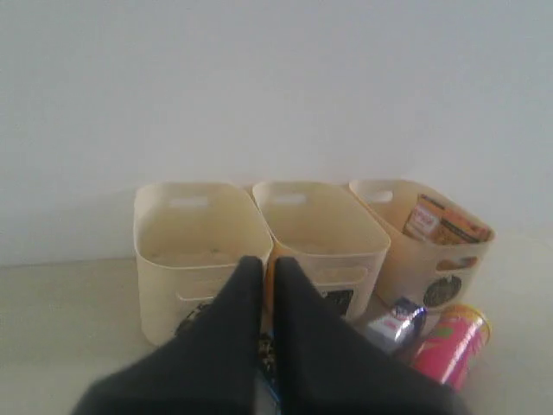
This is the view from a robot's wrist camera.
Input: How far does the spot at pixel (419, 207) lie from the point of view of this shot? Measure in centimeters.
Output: ~81.1 centimeters
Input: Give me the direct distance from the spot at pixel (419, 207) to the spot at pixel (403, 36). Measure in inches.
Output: ~12.3 inches
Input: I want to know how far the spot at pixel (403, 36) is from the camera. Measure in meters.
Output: ~0.690 meters
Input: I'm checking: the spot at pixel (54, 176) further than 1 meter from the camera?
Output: No
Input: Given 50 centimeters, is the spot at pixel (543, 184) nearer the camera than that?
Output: No
